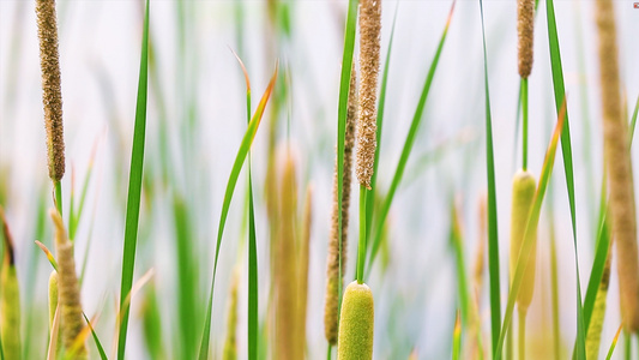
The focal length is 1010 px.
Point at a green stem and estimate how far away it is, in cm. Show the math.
Location: (361, 237)
Endpoints: (360, 282), (362, 185)
Span in pixels = √((362 - 360)² + (282 - 185)²) = 97 px
True span ≈ 5.5 cm
Depth = focal length × true span / span in pixels = 1010 × 5.5 / 97 = 57.3 cm
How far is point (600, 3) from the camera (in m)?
0.417
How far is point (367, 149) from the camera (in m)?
0.566
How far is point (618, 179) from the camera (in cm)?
42.4
